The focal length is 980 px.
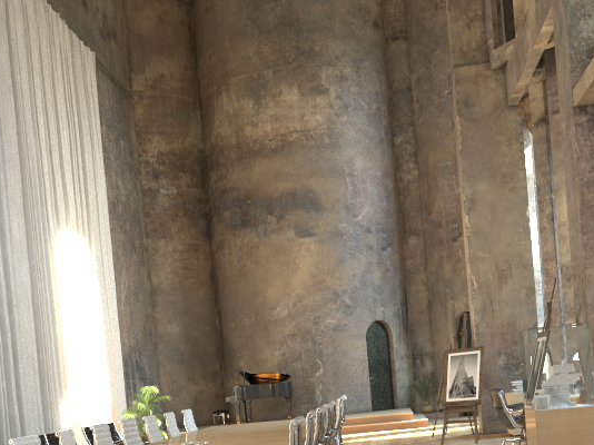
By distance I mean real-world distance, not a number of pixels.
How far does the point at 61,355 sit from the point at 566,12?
9.98m

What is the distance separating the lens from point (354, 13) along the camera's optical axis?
85.9 ft

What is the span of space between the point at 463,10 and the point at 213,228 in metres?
10.2

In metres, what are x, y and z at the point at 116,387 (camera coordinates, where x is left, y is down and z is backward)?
(3.76, 3.37, -20.03)

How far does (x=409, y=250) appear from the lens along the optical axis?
26418 mm

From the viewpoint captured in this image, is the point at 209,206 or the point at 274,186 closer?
the point at 274,186

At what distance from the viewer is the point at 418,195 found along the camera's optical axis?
26.6m

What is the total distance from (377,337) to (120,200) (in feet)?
23.9

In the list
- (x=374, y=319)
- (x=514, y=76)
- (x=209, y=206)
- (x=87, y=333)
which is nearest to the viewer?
(x=514, y=76)

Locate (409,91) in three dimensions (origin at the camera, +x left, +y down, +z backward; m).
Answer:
(-2.90, -3.28, -27.05)

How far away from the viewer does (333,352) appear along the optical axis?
79.7 ft

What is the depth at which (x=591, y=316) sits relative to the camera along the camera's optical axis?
10731 millimetres

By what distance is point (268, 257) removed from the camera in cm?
2488

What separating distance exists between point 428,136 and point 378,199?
2.05 m

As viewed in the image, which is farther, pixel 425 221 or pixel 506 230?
pixel 425 221

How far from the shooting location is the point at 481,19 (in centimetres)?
1857

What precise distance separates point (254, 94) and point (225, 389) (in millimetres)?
7635

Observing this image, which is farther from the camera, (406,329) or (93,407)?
(406,329)

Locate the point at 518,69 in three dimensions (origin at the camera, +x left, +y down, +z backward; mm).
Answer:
(-3487, -2330, -16684)

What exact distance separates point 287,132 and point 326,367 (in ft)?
19.2

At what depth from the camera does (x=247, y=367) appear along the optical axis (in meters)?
25.0

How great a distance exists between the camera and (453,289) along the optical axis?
988 inches

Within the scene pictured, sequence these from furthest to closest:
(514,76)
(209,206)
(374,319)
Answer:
(209,206), (374,319), (514,76)
